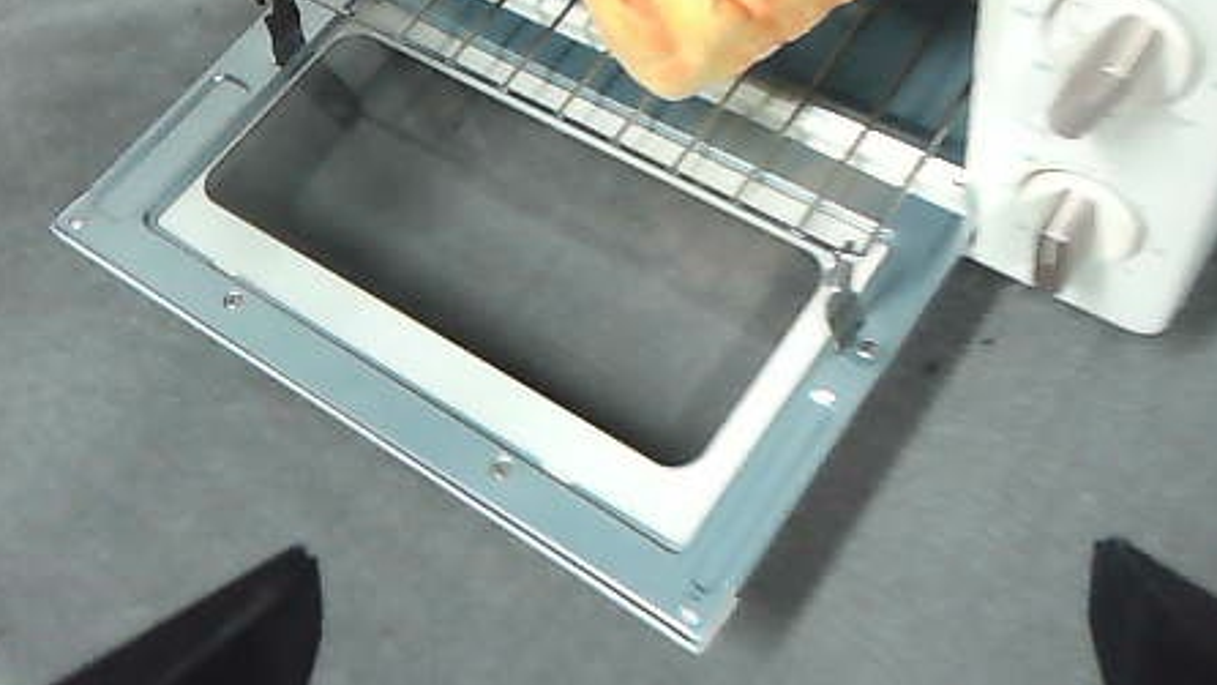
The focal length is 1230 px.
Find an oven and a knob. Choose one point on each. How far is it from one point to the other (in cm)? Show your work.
Oven: at (593, 298), depth ≈ 45.6 cm
Knob: at (1122, 47), depth ≈ 27.3 cm
Gap across the image ≈ 14.5 cm
Depth gap = 45.6 − 27.3 = 18.3 cm
Total distance = √(gap across the image² + depth gap²) = √(14.5² + 18.3²) = 23.3 cm
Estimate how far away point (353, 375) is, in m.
0.41
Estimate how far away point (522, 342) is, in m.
0.45
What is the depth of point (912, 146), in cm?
38.8
